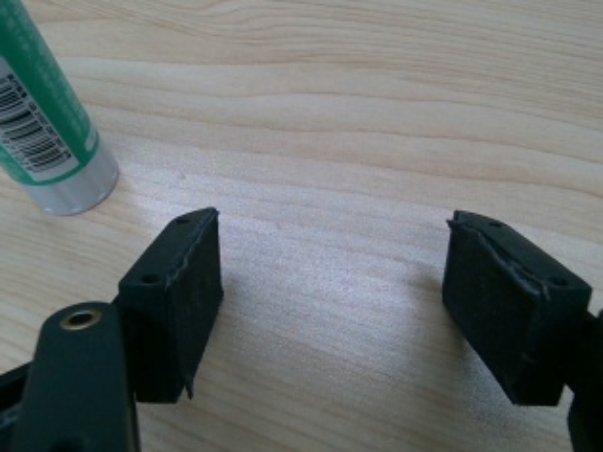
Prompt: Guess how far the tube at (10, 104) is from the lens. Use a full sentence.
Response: The camera is separated from the tube at (10, 104) by 3.4 in.

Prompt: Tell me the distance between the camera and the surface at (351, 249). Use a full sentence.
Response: The camera sees the surface at (351, 249) at a depth of 4.5 in.

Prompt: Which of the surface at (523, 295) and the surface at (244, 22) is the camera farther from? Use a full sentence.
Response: Between the surface at (244, 22) and the surface at (523, 295), the one that lies farther from the camera is the surface at (244, 22).

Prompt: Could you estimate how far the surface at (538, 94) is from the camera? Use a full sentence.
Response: The surface at (538, 94) lies at roughly 5.7 in from the camera.

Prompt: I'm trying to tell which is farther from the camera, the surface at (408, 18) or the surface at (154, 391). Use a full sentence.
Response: Comparing the surface at (408, 18) with the surface at (154, 391), the object at greater depth is the surface at (408, 18).

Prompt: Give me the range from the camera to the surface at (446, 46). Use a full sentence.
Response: The estimated depth of the surface at (446, 46) from the camera is 6.1 in.

